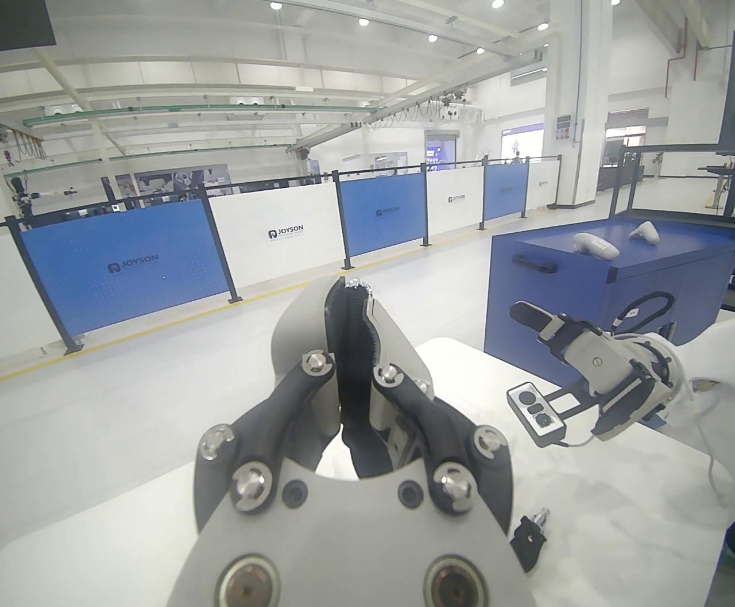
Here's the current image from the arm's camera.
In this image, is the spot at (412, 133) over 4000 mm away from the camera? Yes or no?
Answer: Yes
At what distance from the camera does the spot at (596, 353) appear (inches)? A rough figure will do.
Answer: 10 in
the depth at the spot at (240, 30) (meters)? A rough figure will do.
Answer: 3.99 m
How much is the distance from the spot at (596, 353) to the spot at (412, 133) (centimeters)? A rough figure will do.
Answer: 671 cm
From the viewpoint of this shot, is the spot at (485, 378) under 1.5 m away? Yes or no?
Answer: Yes
